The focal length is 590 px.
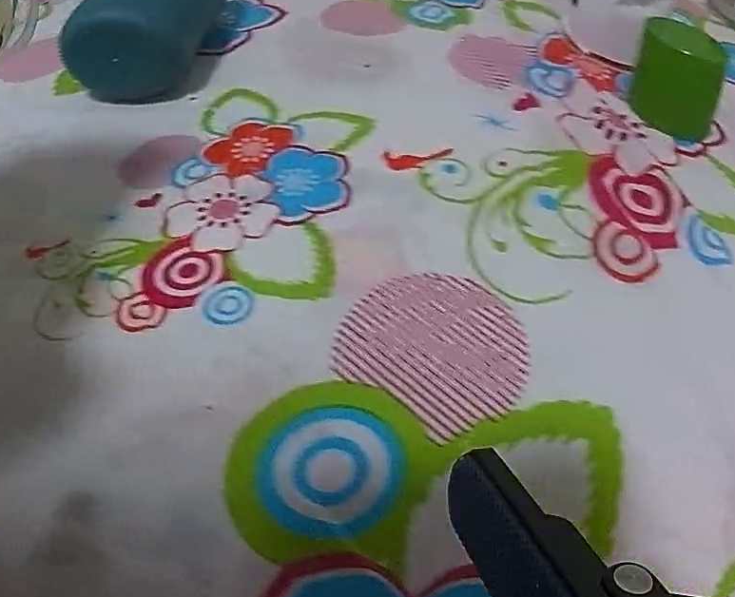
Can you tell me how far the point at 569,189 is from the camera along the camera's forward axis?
0.23 meters

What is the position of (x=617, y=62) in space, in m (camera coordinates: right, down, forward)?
(0.155, -0.133, 0.304)

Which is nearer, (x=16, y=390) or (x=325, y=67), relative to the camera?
(x=16, y=390)

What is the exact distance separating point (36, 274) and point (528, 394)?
0.553ft

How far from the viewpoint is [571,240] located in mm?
208

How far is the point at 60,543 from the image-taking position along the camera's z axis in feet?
0.41

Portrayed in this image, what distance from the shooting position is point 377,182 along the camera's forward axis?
222mm

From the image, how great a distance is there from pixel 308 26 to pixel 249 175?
0.14 metres

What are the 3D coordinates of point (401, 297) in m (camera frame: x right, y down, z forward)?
(0.011, 0.000, 0.186)

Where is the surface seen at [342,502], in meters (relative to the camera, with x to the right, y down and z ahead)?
(-0.005, 0.051, 0.142)

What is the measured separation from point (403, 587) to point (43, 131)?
9.75 inches

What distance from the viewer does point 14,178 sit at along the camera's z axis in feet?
0.71

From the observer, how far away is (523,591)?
0.09 metres

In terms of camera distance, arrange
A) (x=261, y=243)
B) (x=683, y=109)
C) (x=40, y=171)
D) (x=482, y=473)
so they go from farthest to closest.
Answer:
(x=683, y=109)
(x=40, y=171)
(x=261, y=243)
(x=482, y=473)

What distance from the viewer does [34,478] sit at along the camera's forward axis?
135 mm

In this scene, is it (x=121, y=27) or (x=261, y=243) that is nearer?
(x=261, y=243)

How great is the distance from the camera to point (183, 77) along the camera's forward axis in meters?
0.27

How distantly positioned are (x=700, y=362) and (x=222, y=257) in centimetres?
16.9

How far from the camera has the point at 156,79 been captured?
24.4 cm

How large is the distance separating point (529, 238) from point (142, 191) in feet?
0.48

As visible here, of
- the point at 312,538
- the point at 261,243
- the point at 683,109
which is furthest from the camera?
the point at 683,109

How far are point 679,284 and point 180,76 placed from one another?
0.763 feet
